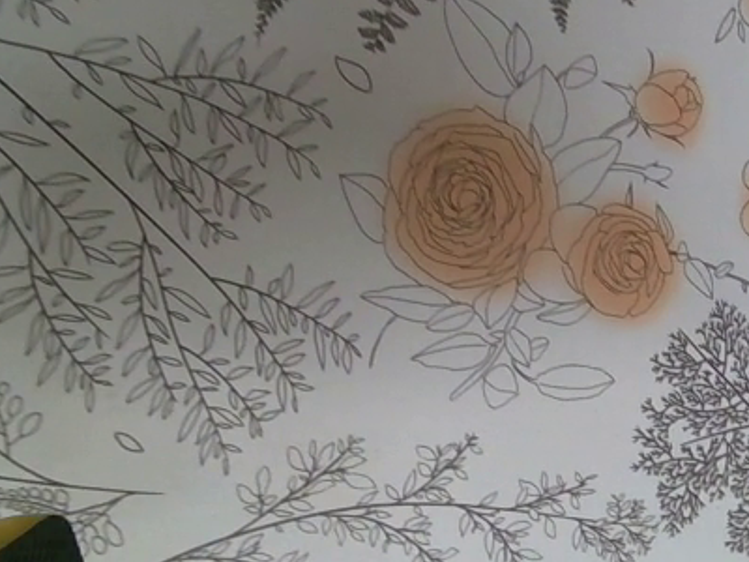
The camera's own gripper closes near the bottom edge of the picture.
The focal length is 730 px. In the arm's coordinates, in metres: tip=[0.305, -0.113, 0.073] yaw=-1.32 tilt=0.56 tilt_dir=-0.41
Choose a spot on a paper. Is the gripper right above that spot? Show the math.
Paper: at (427, 231)
Going straight down, the gripper lands at: (326, 442)
Error right in the picture ≈ 0.023 m
Error up in the picture ≈ 0.044 m
Picture right, in the arm's axes = (cos(yaw), sin(yaw)) = (cos(-1.32), sin(-1.32)) = (0.248, -0.969)
Picture up, in the arm's axes = (-sin(yaw), cos(yaw)) = (0.969, 0.248)
Move = error right × picture right + error up × picture up = 0.023 × (0.248, -0.969) + 0.044 × (0.969, 0.248) = (0.048, -0.011) m
Target = tip + move = (0.305, -0.113) + (0.048, -0.011) = (0.353, -0.124) m
Length of the move = √(0.048² + (-0.011)²) = 0.049 m
Lined up (within 0.02 m)? 0.049 ≥ 0.02, so no
